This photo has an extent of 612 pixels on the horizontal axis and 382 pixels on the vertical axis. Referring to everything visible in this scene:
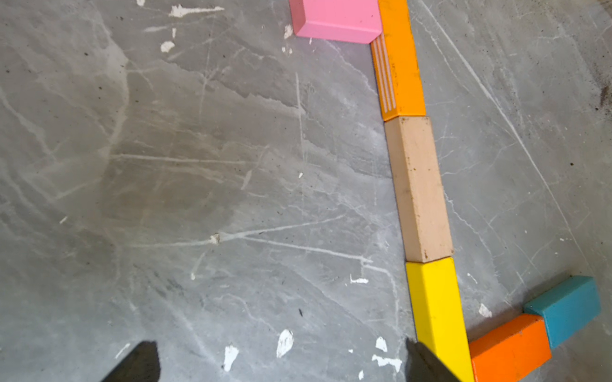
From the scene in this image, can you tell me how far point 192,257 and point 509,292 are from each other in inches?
9.86

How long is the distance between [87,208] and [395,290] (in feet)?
0.59

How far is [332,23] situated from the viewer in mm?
190

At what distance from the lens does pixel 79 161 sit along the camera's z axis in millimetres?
127

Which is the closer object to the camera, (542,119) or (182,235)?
(182,235)

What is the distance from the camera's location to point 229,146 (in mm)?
163

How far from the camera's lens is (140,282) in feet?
0.44

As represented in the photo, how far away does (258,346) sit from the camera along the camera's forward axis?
0.519 feet

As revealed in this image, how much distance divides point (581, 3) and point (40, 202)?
58.5 cm

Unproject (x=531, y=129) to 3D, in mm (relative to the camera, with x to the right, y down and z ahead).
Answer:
(209, -55, 315)

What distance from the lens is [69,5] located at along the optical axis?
0.429 feet

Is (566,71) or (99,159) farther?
(566,71)

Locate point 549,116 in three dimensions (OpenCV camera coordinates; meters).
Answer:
(0.241, -0.071, 0.337)

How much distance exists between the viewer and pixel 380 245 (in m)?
0.21

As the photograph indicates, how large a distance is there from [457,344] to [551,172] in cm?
20.9

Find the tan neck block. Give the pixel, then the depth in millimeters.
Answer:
(422, 188), 211 millimeters

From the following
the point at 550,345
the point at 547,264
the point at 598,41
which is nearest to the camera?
the point at 550,345

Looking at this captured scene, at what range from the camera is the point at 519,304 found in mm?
272
